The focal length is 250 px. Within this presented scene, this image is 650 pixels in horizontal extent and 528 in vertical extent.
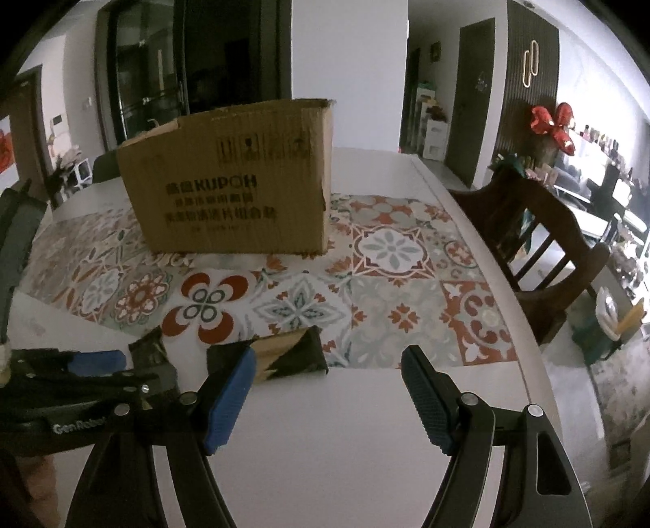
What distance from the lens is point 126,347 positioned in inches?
6.78

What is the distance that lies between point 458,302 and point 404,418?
12.7 centimetres

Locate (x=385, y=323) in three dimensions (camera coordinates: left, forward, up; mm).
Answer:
(-47, 203, -37)

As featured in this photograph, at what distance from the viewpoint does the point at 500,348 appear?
0.18 m

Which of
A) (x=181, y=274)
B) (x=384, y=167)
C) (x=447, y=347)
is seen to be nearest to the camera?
(x=447, y=347)

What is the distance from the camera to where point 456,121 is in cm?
244.7

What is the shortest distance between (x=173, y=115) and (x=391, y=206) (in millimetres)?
1737

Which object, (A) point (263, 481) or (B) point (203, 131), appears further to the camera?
(B) point (203, 131)

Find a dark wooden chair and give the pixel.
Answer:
(540,228)

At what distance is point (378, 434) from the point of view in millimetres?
138

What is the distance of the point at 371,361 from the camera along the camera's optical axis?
0.18 meters

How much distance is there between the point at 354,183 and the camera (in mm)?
414

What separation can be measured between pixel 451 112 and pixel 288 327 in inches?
142.64

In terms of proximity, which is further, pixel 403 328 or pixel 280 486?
pixel 403 328

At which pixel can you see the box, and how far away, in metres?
(236, 179), 0.202 metres

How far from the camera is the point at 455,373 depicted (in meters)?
0.17

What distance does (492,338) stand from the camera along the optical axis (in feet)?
0.61

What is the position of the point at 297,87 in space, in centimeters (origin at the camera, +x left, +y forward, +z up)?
(16.7, 102.5, 101.3)

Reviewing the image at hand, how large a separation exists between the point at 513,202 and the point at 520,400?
1.539ft
